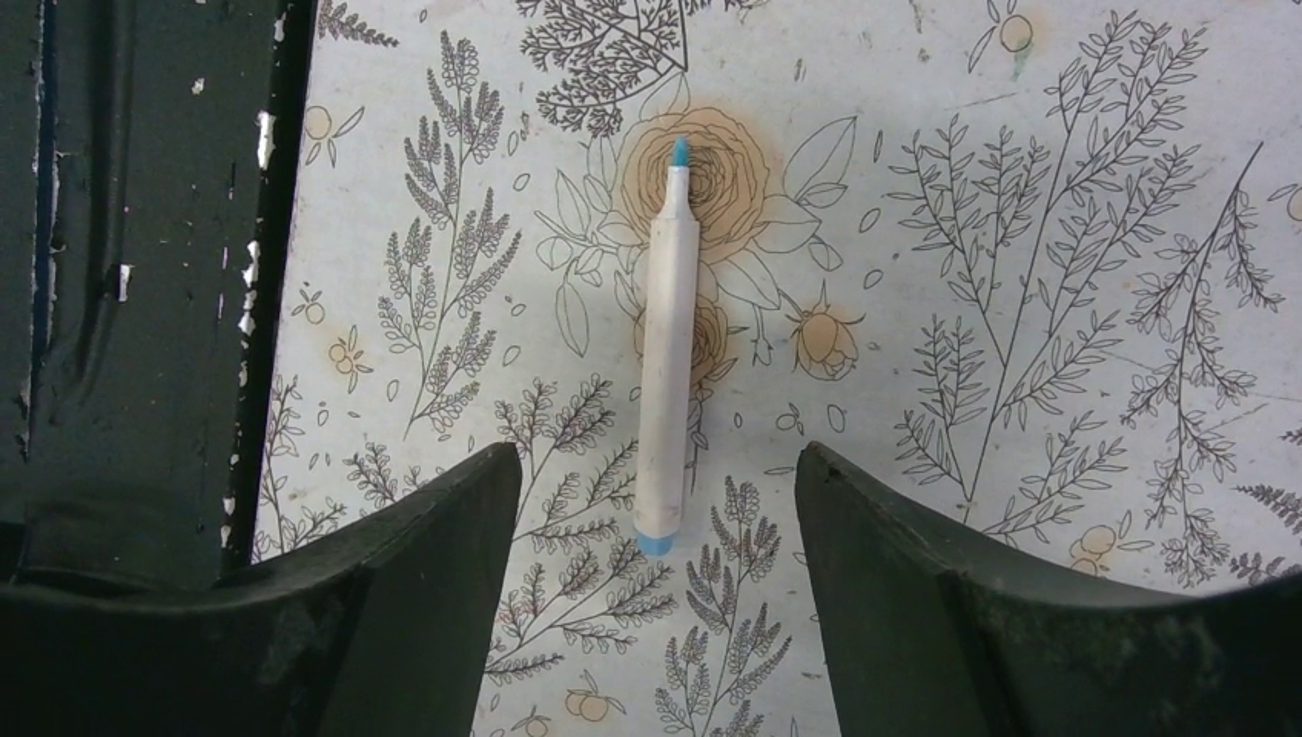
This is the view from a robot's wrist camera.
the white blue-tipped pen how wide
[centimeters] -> 1.3 cm
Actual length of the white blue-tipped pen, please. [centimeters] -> 11.2 cm
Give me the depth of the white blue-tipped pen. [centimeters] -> 17.7 cm
